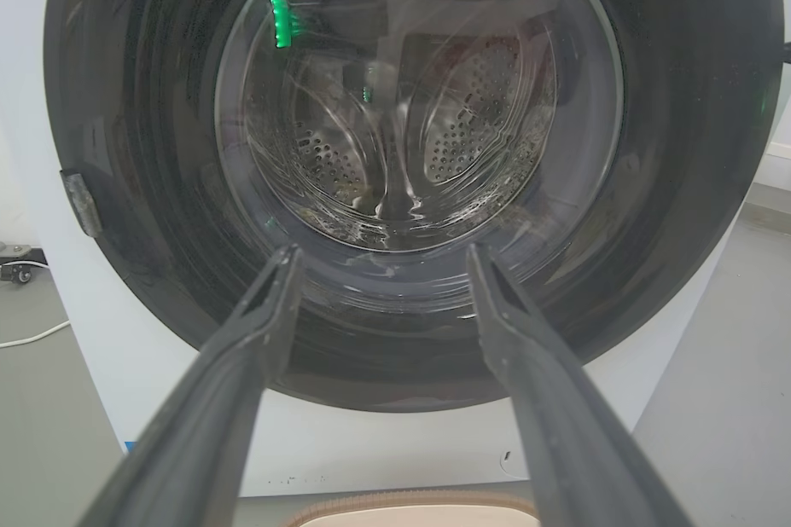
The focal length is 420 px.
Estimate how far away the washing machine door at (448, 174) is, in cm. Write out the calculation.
Actual span ~ 49.2 cm
Edge pixels: (62, 174), (753, 174)
Span in pixels = 753 - 62 = 691 px
Depth = focal length * actual span / span in pixels = 420 * 49.2 / 691 = 29.9 cm
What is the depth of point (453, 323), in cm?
38.2
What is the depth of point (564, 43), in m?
0.320
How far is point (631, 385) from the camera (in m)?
0.476
